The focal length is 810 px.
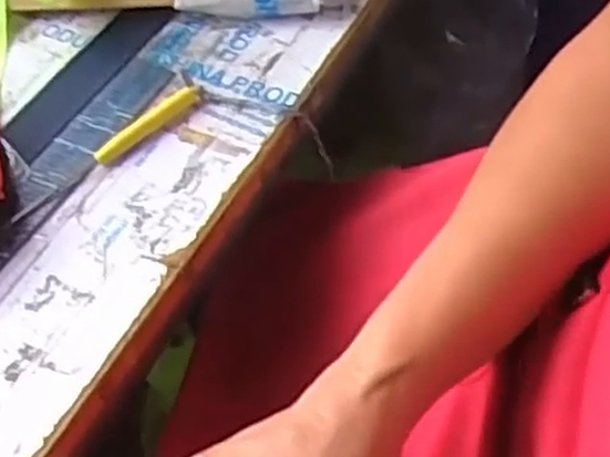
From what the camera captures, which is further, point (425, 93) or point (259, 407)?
point (425, 93)

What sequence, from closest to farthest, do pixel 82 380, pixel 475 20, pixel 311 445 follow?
pixel 311 445 < pixel 82 380 < pixel 475 20

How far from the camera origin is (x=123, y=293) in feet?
1.47

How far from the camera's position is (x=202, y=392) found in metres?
0.57

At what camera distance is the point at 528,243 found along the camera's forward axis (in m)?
0.33

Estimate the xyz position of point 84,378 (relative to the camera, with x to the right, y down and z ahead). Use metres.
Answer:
(-0.109, 0.075, 0.418)

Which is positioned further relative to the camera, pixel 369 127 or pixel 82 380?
pixel 369 127

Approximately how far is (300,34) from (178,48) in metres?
0.08

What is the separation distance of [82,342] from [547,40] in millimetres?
642

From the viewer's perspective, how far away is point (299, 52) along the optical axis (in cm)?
53.8

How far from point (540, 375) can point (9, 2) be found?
442 mm

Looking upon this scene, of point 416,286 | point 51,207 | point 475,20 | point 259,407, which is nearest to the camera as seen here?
point 416,286

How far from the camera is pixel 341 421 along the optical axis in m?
0.30

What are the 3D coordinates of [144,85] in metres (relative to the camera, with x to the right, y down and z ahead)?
(-0.104, -0.094, 0.538)

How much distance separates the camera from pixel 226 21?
561 mm

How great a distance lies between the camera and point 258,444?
305 millimetres

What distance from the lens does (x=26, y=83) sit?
1.815 ft

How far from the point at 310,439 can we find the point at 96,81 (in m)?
0.33

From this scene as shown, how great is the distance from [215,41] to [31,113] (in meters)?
0.13

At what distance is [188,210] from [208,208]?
0.45 inches

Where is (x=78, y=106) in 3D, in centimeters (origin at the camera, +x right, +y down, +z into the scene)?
(-14.4, -7.8, 53.0)

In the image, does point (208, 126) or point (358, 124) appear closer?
point (208, 126)

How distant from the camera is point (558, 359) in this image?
33.6 cm
